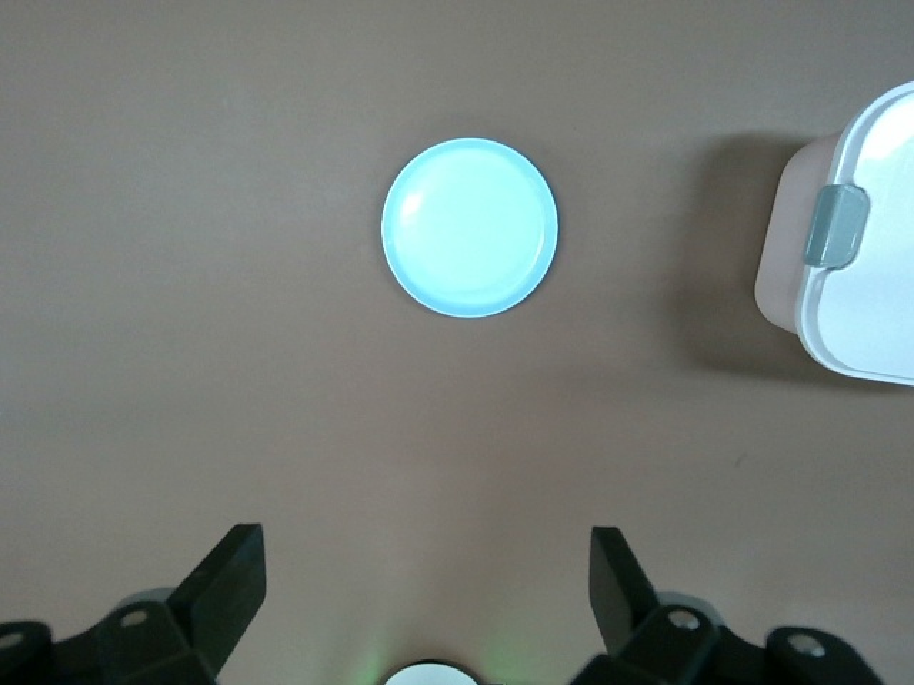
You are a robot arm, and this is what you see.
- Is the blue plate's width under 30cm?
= yes
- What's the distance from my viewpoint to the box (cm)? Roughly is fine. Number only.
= 44
